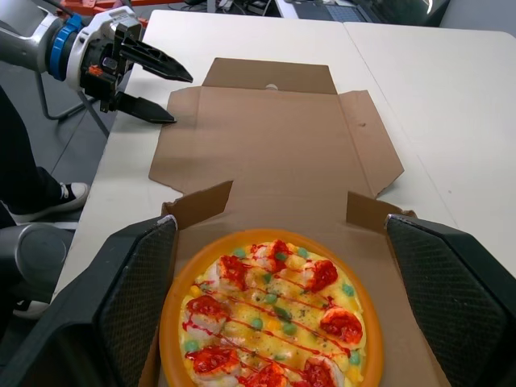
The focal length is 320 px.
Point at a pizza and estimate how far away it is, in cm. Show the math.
Pixel: (271, 316)
Opposite edges: (181, 313), (362, 313)
Apparent size = 362 − 181 = 181 px
True size ≈ 14.3 cm
Distance = focal length × true size ÷ apparent size = 320 × 14.3 ÷ 181 = 25.3 cm
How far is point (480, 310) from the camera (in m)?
0.063
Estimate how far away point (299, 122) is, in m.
0.436
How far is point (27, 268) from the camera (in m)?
0.376
